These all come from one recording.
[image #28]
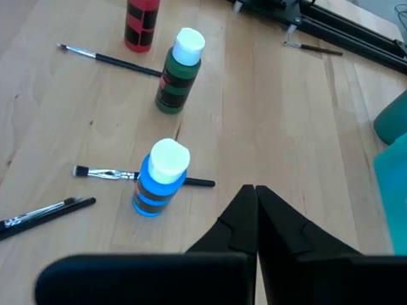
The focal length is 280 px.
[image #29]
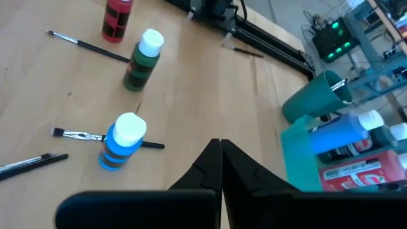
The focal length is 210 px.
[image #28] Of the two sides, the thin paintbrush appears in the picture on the left.
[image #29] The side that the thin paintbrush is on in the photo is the left.
